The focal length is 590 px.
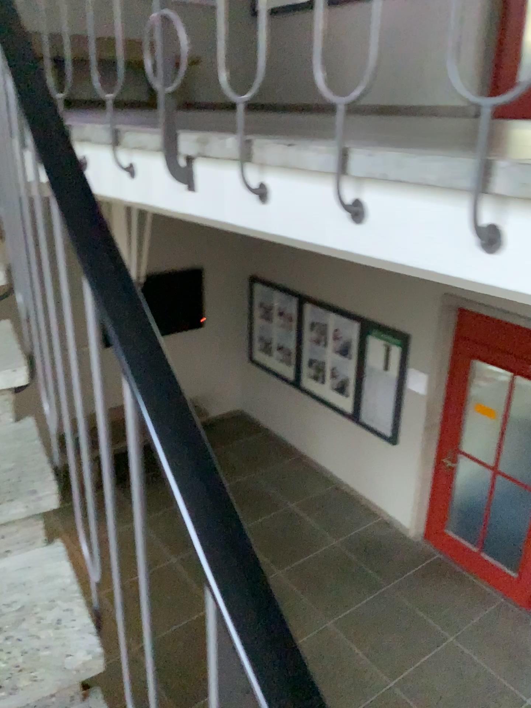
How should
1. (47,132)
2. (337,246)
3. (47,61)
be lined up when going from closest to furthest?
(47,132)
(337,246)
(47,61)

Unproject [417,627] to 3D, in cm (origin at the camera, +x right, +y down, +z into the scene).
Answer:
(126, 231, 484)

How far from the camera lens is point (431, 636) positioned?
187 inches

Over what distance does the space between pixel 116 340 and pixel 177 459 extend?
0.16m

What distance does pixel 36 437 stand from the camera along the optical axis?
1400mm

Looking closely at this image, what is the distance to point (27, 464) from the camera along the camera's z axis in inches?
52.2

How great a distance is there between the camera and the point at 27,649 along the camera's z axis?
3.52 feet

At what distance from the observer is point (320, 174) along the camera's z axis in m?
1.19

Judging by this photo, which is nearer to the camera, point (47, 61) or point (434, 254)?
point (434, 254)

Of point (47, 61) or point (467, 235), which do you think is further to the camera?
point (47, 61)

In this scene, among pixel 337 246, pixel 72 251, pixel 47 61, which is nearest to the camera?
pixel 72 251

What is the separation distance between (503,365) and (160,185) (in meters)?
3.71

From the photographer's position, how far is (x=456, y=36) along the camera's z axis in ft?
13.6

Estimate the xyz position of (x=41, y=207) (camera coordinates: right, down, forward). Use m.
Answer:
(-0.43, -0.27, 1.15)

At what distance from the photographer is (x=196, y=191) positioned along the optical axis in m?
1.58

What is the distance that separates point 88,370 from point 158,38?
3.26ft

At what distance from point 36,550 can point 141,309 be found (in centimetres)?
88

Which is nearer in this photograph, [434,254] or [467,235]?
[467,235]

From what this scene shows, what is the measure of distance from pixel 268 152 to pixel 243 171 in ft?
0.46

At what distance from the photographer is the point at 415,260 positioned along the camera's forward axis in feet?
3.65

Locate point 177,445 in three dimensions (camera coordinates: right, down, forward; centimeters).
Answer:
(-8, 9, 52)

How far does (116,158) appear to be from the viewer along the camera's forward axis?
1808 mm

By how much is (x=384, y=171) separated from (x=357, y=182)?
92 mm
